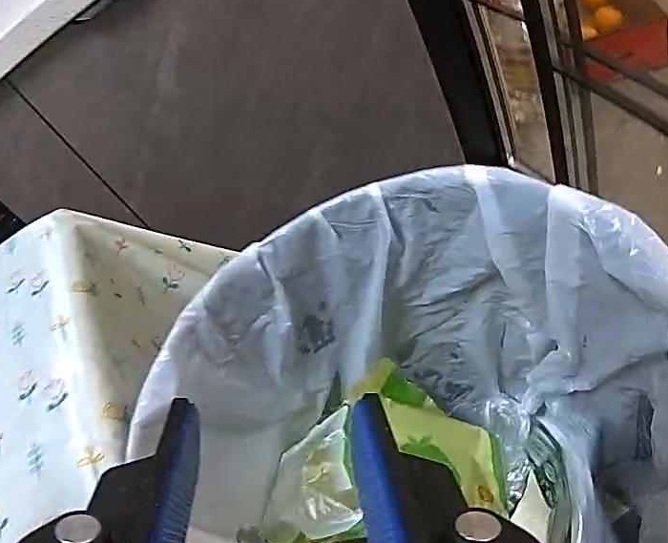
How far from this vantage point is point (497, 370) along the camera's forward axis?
0.389 m

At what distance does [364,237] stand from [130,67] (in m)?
0.508

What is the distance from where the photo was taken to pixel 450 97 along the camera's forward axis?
0.970 m

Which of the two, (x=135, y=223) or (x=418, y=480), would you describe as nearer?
(x=418, y=480)

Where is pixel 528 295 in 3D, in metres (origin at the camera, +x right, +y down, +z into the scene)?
(0.102, 0.012, 0.299)

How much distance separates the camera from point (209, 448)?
0.281 m

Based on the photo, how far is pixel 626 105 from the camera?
63.7cm

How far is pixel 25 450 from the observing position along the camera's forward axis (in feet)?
0.892

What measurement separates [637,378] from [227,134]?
2.147 feet

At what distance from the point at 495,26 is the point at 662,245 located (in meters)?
0.839

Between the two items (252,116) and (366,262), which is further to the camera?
(252,116)

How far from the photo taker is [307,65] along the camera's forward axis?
78.9 centimetres

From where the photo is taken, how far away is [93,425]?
266 millimetres

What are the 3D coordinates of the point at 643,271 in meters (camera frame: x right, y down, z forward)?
(0.120, 0.000, 0.207)

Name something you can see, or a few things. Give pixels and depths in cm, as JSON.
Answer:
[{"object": "bin", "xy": [462, 192], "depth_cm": 26.5}]

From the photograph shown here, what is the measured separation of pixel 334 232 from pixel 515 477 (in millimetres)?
227

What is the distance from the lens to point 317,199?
95.1cm

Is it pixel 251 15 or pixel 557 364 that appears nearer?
pixel 557 364
